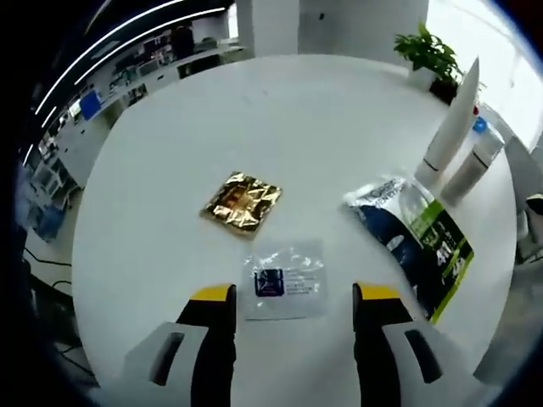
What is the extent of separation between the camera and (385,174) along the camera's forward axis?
7.73 inches

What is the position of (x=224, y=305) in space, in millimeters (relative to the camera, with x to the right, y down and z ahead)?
(-34, 50, 79)

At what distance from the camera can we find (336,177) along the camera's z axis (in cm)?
19.1

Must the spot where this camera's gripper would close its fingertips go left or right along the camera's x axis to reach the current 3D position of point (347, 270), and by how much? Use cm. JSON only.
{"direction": "right", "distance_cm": 5.0}

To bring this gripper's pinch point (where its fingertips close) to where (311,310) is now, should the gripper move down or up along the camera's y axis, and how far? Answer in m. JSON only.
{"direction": "down", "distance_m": 0.026}

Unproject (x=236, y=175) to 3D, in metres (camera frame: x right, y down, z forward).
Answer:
(-0.059, -0.038, 0.192)

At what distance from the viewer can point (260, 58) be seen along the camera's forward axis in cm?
64.8

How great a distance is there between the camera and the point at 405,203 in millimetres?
169

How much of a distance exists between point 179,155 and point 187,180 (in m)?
0.061

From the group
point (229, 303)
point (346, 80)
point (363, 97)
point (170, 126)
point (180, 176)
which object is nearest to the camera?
point (229, 303)

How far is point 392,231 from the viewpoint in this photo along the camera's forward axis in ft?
0.490

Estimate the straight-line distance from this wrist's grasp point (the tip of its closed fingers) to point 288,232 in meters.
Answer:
0.043

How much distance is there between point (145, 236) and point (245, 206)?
0.400ft

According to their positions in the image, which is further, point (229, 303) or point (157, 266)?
point (157, 266)

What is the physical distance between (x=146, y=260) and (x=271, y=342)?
0.143 meters

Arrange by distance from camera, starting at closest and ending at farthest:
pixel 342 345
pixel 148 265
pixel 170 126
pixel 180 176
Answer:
pixel 342 345
pixel 148 265
pixel 180 176
pixel 170 126

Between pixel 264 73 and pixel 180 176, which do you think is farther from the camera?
pixel 264 73

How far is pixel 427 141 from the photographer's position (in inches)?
10.07

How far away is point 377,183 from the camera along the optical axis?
18.6cm

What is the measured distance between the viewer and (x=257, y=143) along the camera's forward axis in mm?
223

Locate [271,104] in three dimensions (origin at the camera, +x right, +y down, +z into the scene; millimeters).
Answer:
(-32, -193, 292)

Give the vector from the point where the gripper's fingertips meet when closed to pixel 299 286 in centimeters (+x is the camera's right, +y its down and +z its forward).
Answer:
(1.1, 0.9, 0.6)

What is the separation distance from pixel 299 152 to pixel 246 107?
0.169 meters

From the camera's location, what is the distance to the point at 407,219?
0.515 ft

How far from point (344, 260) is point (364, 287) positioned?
4.7 cm

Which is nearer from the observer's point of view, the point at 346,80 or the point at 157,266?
the point at 157,266
